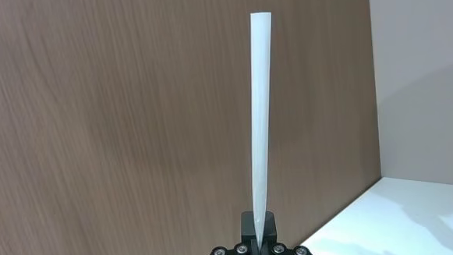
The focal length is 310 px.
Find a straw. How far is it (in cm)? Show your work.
Location: (259, 122)
Opposite edges: (260, 12), (260, 251)
Span in the image = 251 - 12 = 239 px
Actual span ≈ 11.7 cm
Distance from the camera = focal length * actual span / span in the image = 310 * 11.7 / 239 = 15.2 cm
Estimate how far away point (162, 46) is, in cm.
32.8
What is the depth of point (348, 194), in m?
0.666
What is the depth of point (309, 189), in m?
0.555
